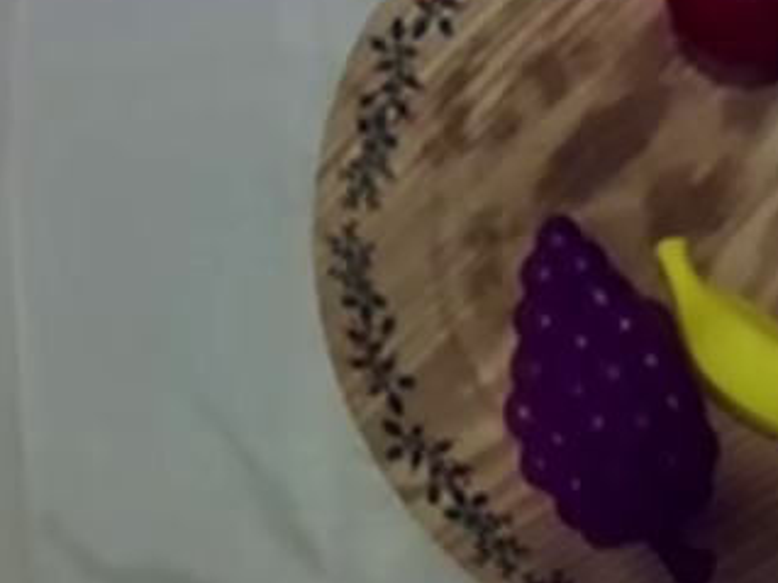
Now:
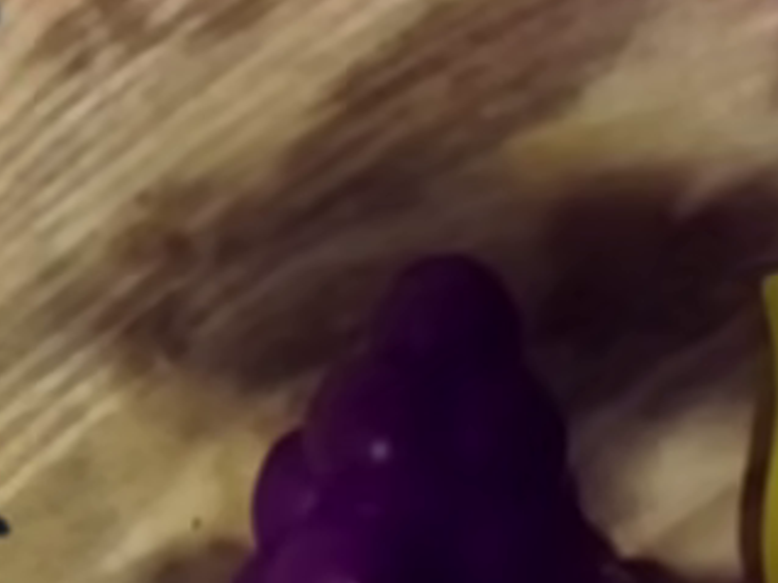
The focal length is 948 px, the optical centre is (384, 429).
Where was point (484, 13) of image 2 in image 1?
[605, 117]
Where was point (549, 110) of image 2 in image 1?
[638, 151]
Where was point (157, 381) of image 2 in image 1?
[488, 298]
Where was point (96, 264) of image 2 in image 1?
[455, 247]
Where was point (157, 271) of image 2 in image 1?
[484, 247]
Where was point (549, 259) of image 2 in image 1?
[647, 212]
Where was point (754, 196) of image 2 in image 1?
[724, 169]
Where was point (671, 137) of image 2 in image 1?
[686, 153]
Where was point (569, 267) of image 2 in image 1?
[656, 213]
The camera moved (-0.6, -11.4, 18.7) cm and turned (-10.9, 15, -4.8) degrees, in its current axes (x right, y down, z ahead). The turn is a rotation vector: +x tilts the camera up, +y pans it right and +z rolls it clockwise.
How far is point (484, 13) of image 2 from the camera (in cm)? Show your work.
Match in image 1: (605, 117)
Lens distortion: too large to triangulate
Estimated depth: about 13.4 cm
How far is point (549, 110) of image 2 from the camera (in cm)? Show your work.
Match in image 1: (638, 151)
Lens distortion: too large to triangulate
Estimated depth: about 13.7 cm
